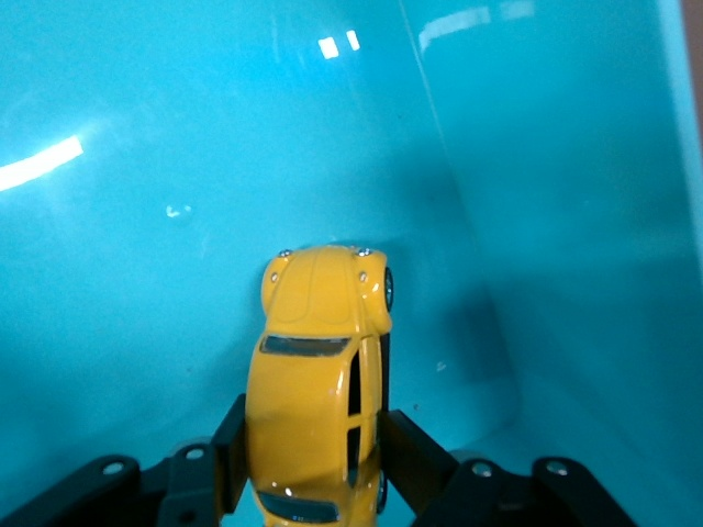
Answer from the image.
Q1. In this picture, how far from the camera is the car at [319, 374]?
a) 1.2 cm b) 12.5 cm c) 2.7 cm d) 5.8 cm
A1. b)

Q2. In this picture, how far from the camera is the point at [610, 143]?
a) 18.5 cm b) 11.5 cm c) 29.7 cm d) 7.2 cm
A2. b)

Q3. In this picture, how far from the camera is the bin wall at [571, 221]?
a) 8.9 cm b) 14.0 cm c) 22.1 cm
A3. b)

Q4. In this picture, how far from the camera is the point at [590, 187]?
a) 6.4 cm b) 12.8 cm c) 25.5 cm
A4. b)

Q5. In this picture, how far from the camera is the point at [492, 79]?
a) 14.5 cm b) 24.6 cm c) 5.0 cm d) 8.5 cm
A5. a)

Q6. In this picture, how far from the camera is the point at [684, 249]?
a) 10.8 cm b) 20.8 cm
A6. a)

